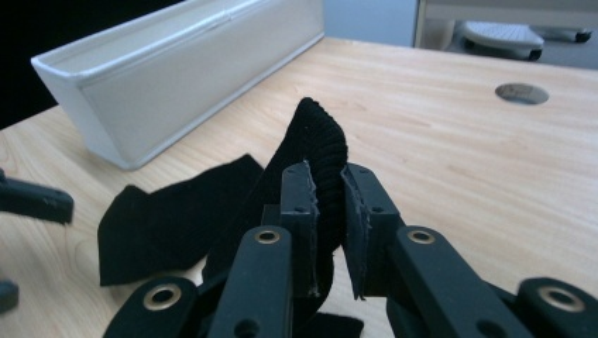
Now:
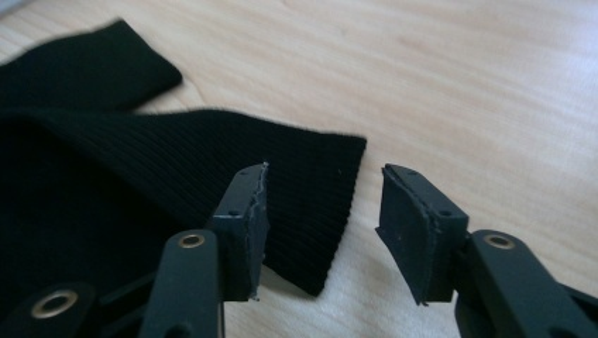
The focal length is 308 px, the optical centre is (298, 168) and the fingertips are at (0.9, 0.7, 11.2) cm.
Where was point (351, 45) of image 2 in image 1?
[412, 172]
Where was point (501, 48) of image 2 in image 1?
[533, 174]
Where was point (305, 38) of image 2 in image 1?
[376, 166]
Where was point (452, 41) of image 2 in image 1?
[490, 168]
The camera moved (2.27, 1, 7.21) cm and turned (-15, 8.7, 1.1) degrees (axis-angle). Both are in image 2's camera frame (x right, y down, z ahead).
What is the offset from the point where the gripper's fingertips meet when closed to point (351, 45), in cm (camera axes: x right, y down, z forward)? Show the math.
Same point in image 1: (412, 172)
Lens distortion: small
Corrected for the turn = (412, 172) rotated by (15, -8.7, -1.1) degrees = (363, 89)
Parallax in y = 89 - 45 = 44 px
Pixels from centre = 89 - 168 = -79 px
Depth = (focal length × move down - pixels from centre × move ahead) / parallax = (308 × 1 - (-79) × 7.21) / 44 = (308 - (-569.59)) / 44 = 877.59 / 44 = 19.9 cm
Right of the camera = (x - centre x) × depth / focal length = (351 - 298) × 19.9 / 308 = 3.4 cm
Down from the camera = (y - centre y) × depth / focal length = (45 - 168) × 19.9 / 308 = -7.9 cm
From the fingertips = (right, down, depth) - fingertips = (3.4, -7.9, 19.9) - (0.9, 0.7, 11.2) = (2.5, -8.6, 8.7) cm
Would the fingertips close on that exact spot? no
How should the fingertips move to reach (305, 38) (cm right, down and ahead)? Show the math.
Same point in image 1: (376, 166)
Lens distortion: small
Corrected for the turn = (376, 166) rotated by (15, -8.7, -1.1) degrees = (329, 83)
Parallax in y = 83 - 38 = 45 px
Pixels from centre = 83 - 168 = -85 px
Depth = (focal length × move down - pixels from centre × move ahead) / parallax = (308 × 1 - (-85) × 7.21) / 45 = (308 - (-612.85)) / 45 = 920.85 / 45 = 20.5 cm
Right of the camera = (x - centre x) × depth / focal length = (305 - 298) × 20.5 / 308 = 0.5 cm
Down from the camera = (y - centre y) × depth / focal length = (38 - 168) × 20.5 / 308 = -8.7 cm
From the fingertips = (right, down, depth) - fingertips = (0.5, -8.7, 20.5) - (0.9, 0.7, 11.2) = (-0.4, -9.4, 9.3) cm
Would the fingertips close on that exact spot? no
